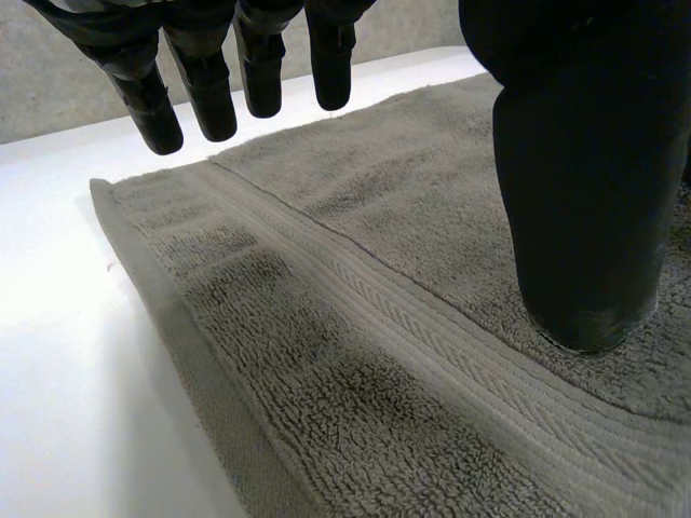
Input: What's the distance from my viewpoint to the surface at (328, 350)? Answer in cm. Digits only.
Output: 16.7
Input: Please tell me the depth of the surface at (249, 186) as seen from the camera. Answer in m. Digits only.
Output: 0.308
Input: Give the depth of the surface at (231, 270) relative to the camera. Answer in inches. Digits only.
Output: 8.4
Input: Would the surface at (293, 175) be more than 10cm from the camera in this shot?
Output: yep
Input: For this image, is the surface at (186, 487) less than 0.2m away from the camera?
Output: yep
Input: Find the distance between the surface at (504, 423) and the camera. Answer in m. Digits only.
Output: 0.136
